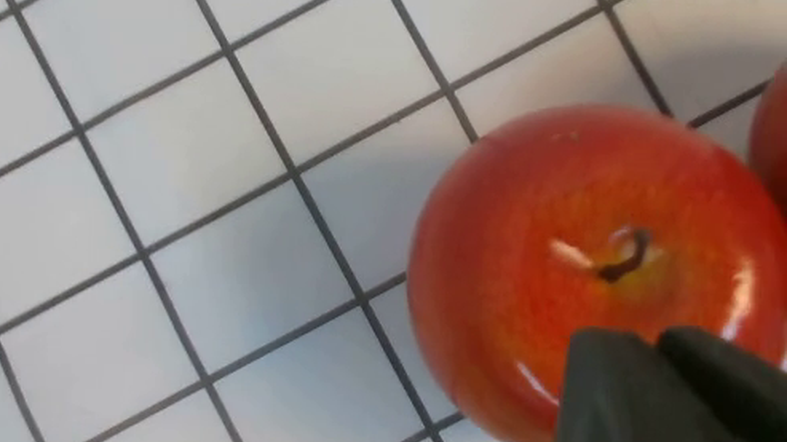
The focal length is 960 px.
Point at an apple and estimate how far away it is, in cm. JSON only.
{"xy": [586, 216], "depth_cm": 20.3}
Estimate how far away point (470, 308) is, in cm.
20.8
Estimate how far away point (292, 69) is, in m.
0.28
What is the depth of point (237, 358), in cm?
27.0
